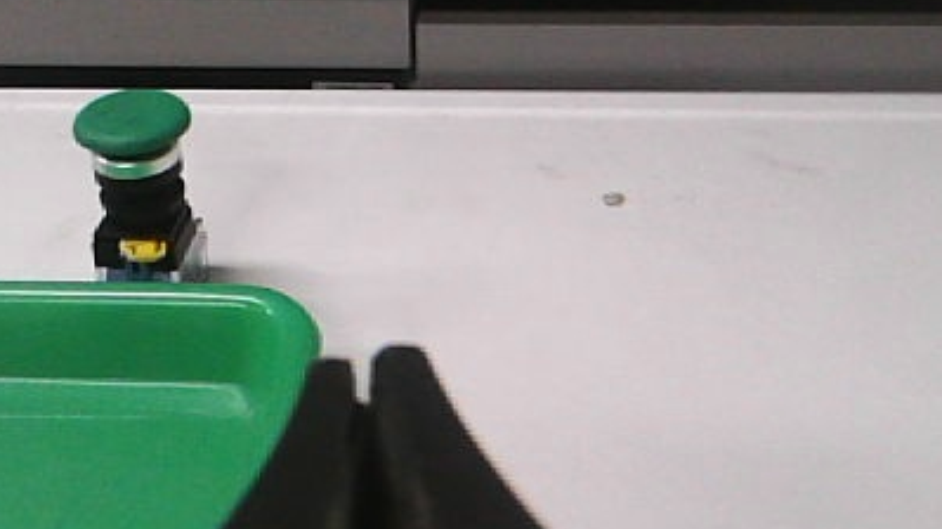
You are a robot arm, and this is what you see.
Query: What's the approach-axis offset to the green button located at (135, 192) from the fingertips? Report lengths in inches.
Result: The axial distance from the jaws to the green button located at (135, 192) is 9.8 in.
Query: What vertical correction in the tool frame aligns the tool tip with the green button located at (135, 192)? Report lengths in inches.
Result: The TCP, moving up or down in the end effector's frame to center on the green button located at (135, 192), needs to go 3.3 in down.
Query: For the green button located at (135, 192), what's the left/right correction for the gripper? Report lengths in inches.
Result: The arm's lateral step to align the jaws with the green button located at (135, 192) is 3.0 in left.
